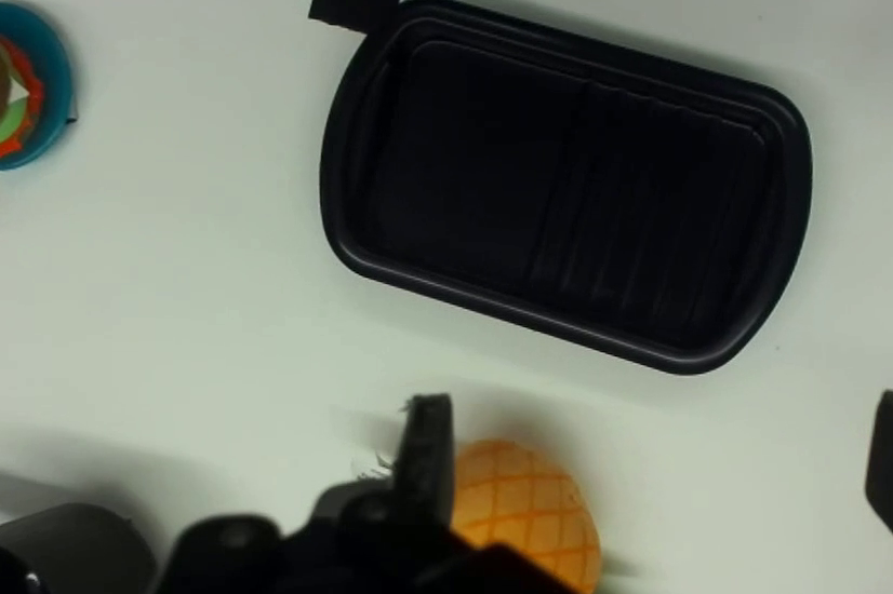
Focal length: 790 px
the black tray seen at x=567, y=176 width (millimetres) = 154
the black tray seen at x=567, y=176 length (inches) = 10.3
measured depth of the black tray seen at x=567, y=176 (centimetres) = 44.0
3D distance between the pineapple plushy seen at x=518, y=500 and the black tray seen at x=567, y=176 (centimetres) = 17.9
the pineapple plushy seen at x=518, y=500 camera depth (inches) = 15.4
